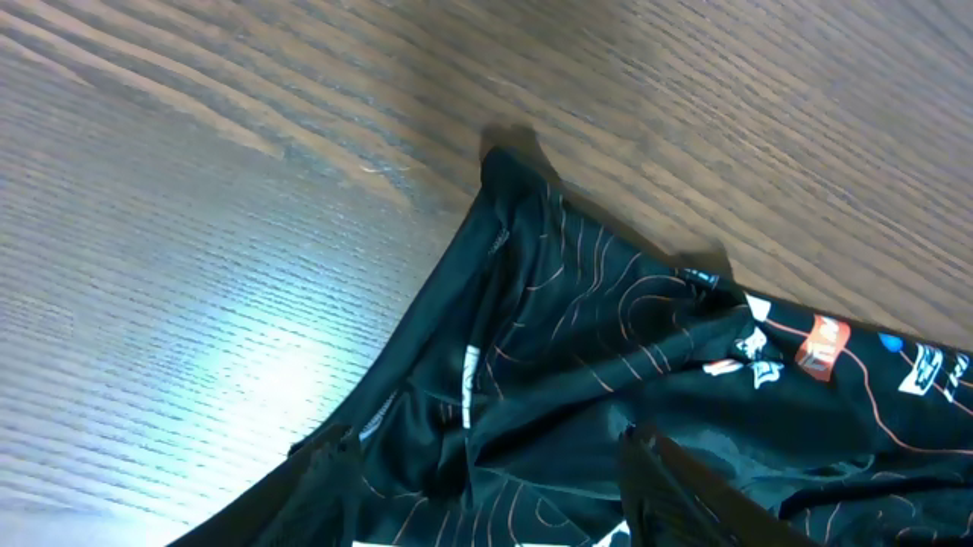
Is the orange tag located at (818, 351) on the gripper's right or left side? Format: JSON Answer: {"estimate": "right"}
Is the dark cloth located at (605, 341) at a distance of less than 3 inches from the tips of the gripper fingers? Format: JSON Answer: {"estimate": false}
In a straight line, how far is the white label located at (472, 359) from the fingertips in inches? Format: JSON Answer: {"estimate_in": 5.4}
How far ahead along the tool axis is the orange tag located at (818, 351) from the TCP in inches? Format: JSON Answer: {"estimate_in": 6.4}
